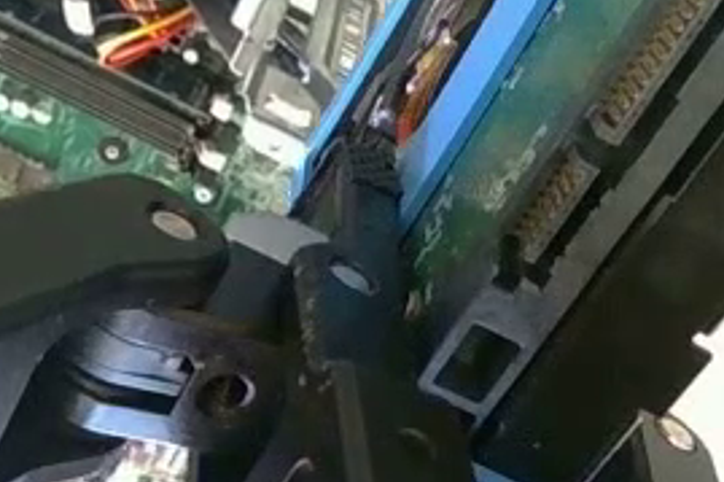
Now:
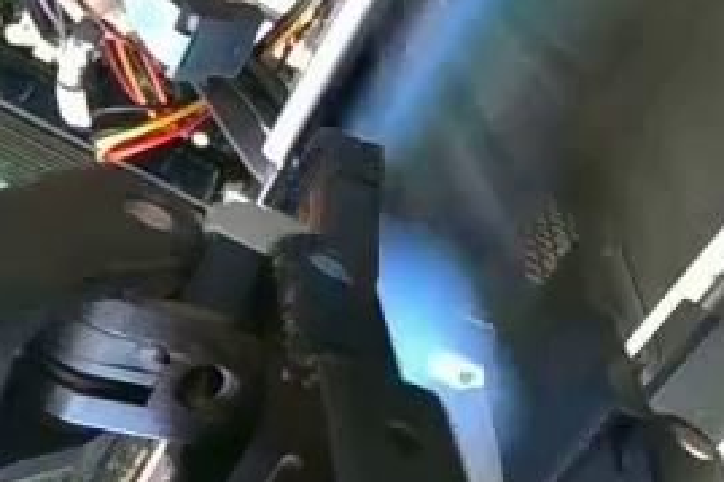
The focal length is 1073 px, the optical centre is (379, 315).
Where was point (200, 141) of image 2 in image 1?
[190, 57]
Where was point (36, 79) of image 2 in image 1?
[45, 6]
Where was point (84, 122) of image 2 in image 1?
[88, 30]
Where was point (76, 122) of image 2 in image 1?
[81, 31]
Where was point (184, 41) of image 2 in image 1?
out of view
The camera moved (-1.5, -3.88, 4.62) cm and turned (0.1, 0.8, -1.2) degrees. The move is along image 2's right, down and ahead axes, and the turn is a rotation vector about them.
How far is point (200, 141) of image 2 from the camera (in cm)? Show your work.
Match in image 1: (190, 57)
Lens distortion: small
Corrected for the turn = (190, 57) rotated by (-0.1, -0.8, 1.2) degrees = (180, 54)
Disparity in y = 54 - 141 = -87 px
Pixels from centre = 54 - 315 = -261 px
Depth = (focal length * move down - pixels from centre * move ahead) / disparity = (1073 * (-3.88) - (-261) * 4.62) / (-87) = (-4163.24 - (-1205.82)) / (-87) = -2957.42 / (-87) = 34.0 cm
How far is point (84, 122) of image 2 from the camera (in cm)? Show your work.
Match in image 1: (88, 30)
Lens distortion: small
Corrected for the turn = (88, 30) rotated by (-0.1, -0.8, 1.2) degrees = (78, 25)
Disparity in y = 25 - 122 = -97 px
Pixels from centre = 25 - 315 = -290 px
Depth = (focal length * move down - pixels from centre * move ahead) / disparity = (1073 * (-3.88) - (-290) * 4.62) / (-97) = (-4163.24 - (-1339.8)) / (-97) = -2823.44 / (-97) = 29.1 cm
